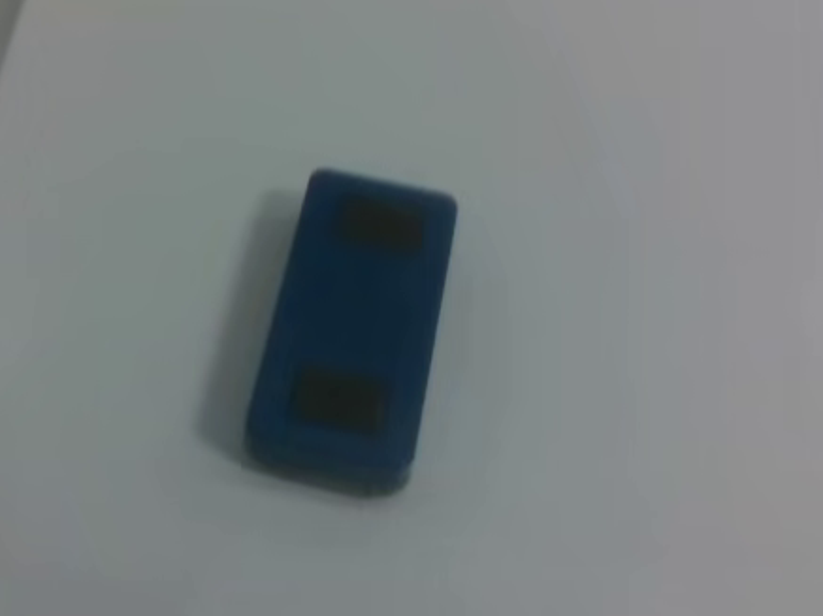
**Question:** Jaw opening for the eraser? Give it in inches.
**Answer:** 2.2 in.

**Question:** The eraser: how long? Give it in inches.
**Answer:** 4.3 in.

